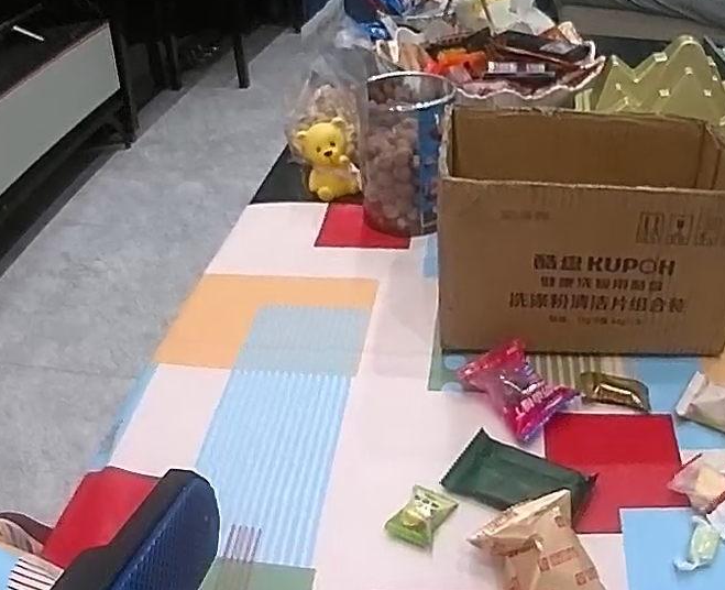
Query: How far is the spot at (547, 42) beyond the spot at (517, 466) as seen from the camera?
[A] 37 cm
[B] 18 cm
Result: A
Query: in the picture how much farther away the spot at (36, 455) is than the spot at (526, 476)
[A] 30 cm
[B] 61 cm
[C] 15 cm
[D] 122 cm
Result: B
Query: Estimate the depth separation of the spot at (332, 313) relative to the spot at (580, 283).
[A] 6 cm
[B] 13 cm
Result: B
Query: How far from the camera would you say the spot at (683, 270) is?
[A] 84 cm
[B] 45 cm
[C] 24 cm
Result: B
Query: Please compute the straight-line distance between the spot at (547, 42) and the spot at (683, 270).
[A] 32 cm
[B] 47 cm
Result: B
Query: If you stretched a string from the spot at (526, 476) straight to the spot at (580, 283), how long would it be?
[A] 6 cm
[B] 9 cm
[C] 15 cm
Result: C
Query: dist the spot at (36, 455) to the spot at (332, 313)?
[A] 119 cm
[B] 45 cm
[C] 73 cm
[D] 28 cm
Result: C
